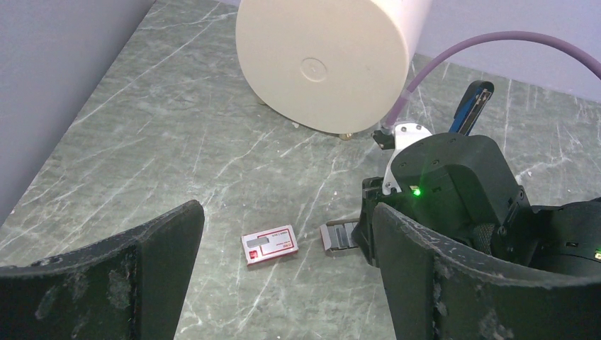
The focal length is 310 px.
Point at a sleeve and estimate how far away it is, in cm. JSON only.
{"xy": [269, 244], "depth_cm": 39.6}
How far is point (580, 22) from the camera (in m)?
0.560
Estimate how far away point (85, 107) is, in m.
0.462
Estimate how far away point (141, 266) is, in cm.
9.1
